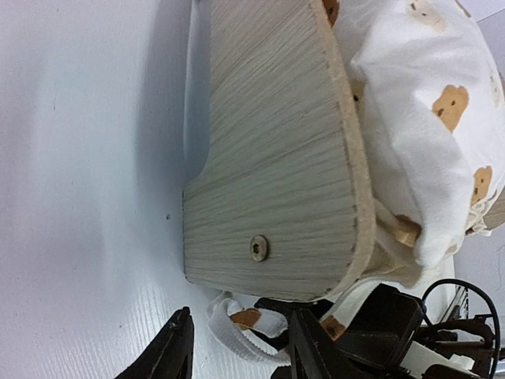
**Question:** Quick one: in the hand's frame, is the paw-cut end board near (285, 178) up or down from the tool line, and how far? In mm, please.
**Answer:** It's 43 millimeters up in the gripper's frame.

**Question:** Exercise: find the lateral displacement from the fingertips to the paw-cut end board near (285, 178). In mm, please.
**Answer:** About 17 millimeters right.

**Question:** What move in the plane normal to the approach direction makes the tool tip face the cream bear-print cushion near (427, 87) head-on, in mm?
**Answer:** Just 90 millimeters right and 86 millimeters up.

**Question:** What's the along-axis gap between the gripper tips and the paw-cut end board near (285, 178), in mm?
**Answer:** It's 40 millimeters.

